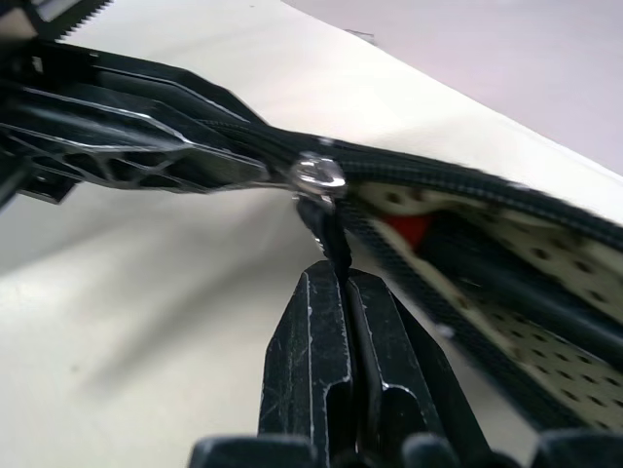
Between the silver slider located at (317, 174) and the spot at (350, 336), how far is it? Answer: 34 mm
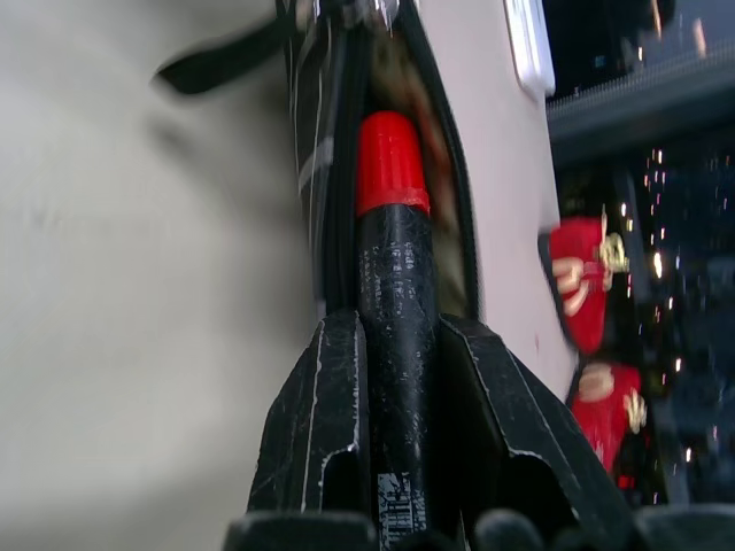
Between the red marker located at (389, 218) and the spot at (95, 141), how far is it? Answer: 100 mm
